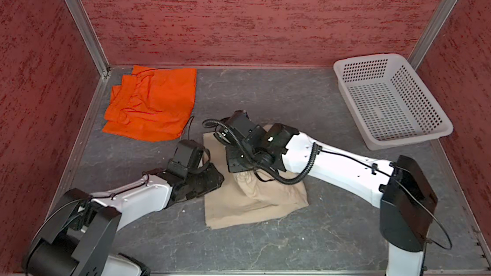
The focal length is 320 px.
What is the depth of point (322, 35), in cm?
114.8
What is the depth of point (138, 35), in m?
1.157
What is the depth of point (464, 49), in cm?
97.9
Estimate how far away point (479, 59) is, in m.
0.918
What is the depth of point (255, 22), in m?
1.109
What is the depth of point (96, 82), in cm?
124.3
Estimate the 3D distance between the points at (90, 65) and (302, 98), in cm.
79.8
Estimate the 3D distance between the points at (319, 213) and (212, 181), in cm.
31.9
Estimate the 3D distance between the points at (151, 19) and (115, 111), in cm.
33.5
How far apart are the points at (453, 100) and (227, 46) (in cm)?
78.2
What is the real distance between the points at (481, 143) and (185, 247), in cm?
86.8
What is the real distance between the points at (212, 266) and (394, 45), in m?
0.972
